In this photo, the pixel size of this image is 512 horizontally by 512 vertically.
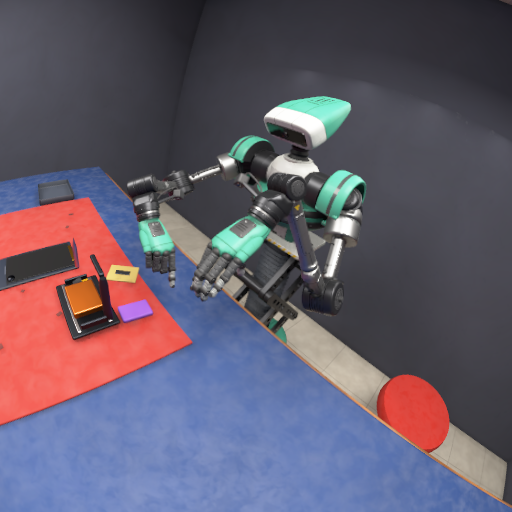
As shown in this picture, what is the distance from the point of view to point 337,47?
1291mm

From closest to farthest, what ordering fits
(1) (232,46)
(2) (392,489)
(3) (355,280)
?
(2) (392,489) → (3) (355,280) → (1) (232,46)

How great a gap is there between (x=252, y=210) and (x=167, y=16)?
2928 mm

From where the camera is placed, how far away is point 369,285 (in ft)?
5.29

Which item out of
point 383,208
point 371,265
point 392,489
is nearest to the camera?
point 392,489

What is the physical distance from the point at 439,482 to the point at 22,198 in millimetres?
2062

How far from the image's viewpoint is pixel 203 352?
0.62 metres

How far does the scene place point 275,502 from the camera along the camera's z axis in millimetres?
332

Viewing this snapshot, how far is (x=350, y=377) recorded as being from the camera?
1572mm

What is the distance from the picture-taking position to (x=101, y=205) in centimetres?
112.3

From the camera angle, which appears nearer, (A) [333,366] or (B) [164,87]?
(A) [333,366]

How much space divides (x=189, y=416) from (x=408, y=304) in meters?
1.49

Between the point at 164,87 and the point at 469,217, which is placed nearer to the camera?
the point at 469,217

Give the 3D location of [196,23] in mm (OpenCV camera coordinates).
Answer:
(-672, -2627, 2029)

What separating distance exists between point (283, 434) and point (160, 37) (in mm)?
3229

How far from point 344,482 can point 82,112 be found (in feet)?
10.01

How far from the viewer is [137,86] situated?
6.908 feet

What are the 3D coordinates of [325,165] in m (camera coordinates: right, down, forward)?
(0.469, -0.611, 1.631)

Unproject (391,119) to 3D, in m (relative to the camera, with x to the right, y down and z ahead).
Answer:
(0.806, -0.812, 1.243)

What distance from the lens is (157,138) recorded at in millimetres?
2652

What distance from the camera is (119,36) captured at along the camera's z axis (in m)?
1.62

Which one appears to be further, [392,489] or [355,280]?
[355,280]

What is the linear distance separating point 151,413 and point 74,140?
2.65 m
